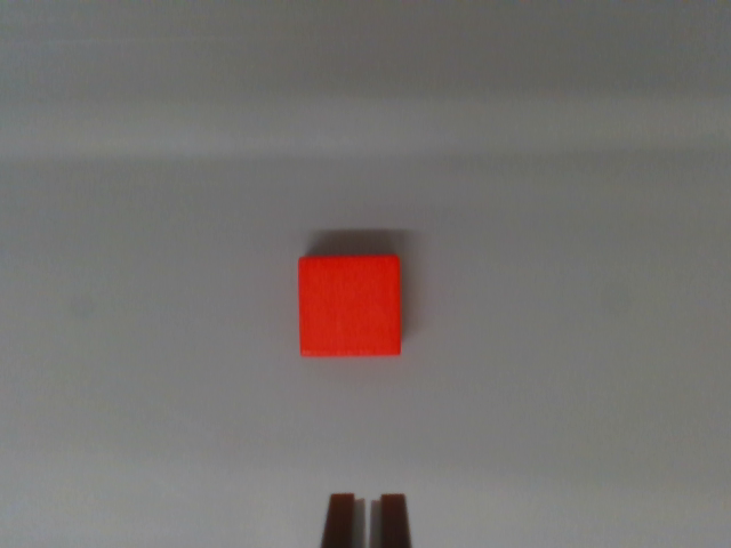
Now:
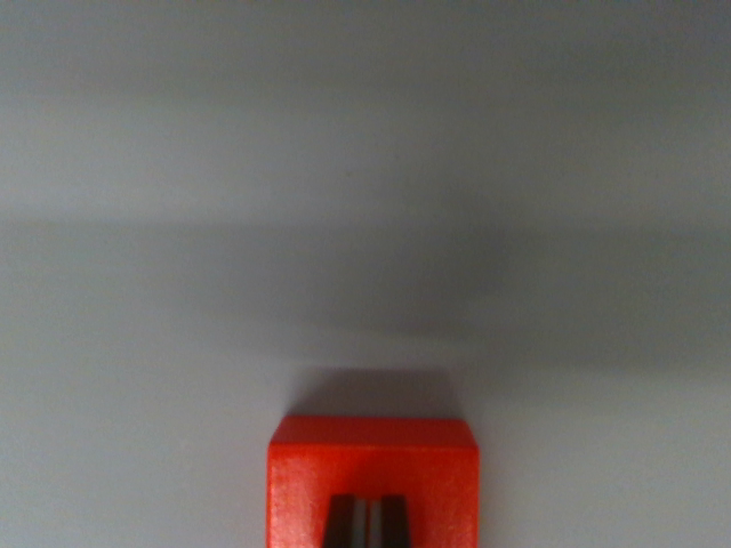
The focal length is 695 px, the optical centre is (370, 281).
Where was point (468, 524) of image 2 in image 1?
[394, 291]
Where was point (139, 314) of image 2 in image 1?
[232, 206]
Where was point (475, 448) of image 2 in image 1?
[396, 256]
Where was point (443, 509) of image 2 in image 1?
[382, 285]
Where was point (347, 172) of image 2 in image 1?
[331, 131]
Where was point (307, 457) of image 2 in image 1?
[317, 263]
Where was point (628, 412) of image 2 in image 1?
[475, 245]
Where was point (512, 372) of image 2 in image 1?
[417, 228]
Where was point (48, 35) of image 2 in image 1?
[184, 70]
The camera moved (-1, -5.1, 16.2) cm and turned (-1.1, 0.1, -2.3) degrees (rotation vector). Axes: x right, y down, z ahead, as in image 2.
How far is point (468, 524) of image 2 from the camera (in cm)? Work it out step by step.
Match in image 1: (394, 291)
Lens distortion: small
Corrected for the turn = (394, 291) rotated by (1.1, -0.1, 2.3) degrees = (393, 279)
Parallax in y = 279 - 524 = -245 px
Pixels from centre = 279 - 281 = -2 px
Depth = (focal length · move down - pixels from centre · move ahead) / parallax = (695 · (-5.1) - (-2) · 16.2) / (-245) = (-3544.5 - (-32.4)) / (-245) = -3512.1 / (-245) = 14.3 cm
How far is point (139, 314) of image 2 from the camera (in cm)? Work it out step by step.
Match in image 1: (232, 206)
Lens distortion: small
Corrected for the turn = (232, 206) rotated by (1.1, -0.1, 2.3) degrees = (234, 187)
Parallax in y = 187 - 314 = -127 px
Pixels from centre = 187 - 281 = -94 px
Depth = (focal length · move down - pixels from centre · move ahead) / parallax = (695 · (-5.1) - (-94) · 16.2) / (-127) = (-3544.5 - (-1522.8)) / (-127) = -2021.7 / (-127) = 15.9 cm
